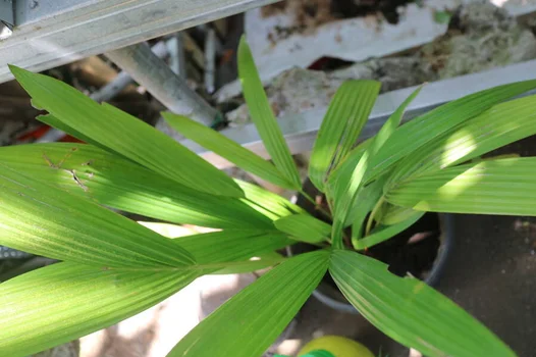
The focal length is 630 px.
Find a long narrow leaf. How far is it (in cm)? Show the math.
Position in the image: (124, 134)
Edge pixels: (10, 68), (240, 195)
Size in the image = sqrt((240 - 10)**2 + (195 - 68)**2) = 263 px
Actual size ~ 30.6 cm
Distance = focal length * actual size / size in the image = 630 * 30.6 / 263 = 73.3 cm
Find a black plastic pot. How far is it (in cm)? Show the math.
Position in the image: (393, 253)
Edge pixels: (289, 255), (452, 243)
Size in the image = sqrt((452 - 289)**2 + (255 - 243)**2) = 163 px
Actual size ~ 24.1 cm
Distance = focal length * actual size / size in the image = 630 * 24.1 / 163 = 93.1 cm
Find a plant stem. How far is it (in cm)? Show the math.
Position in the image: (373, 215)
Edge pixels: (364, 236), (382, 196)
Size in the image = sqrt((382 - 364)**2 + (236 - 196)**2) = 44 px
Actual size ~ 5.8 cm
Distance = focal length * actual size / size in the image = 630 * 5.8 / 44 = 83.0 cm
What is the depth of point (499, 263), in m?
1.04
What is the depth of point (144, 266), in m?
0.66
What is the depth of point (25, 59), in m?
0.74
